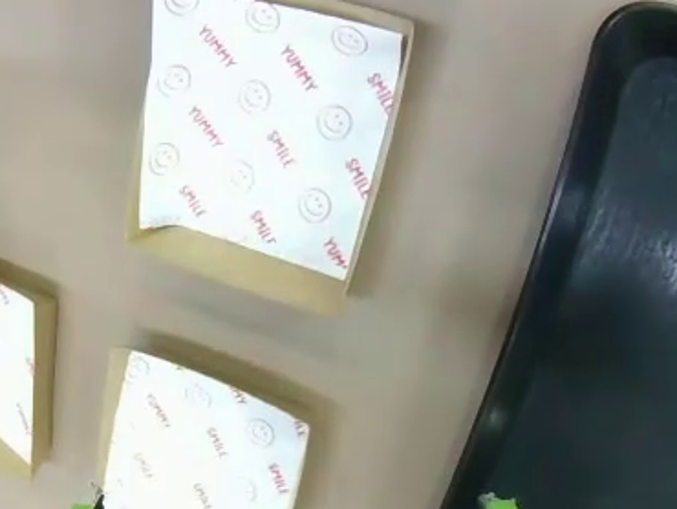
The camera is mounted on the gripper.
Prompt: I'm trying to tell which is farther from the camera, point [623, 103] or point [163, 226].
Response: Point [163, 226].

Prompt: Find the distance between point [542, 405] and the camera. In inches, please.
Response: 12.4 in.

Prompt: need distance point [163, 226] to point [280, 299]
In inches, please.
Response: 3.2 in.

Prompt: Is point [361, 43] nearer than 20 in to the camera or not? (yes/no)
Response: Yes.

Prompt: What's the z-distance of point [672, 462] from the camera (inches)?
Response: 11.7 in.

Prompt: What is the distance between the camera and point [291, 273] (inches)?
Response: 13.8 in.

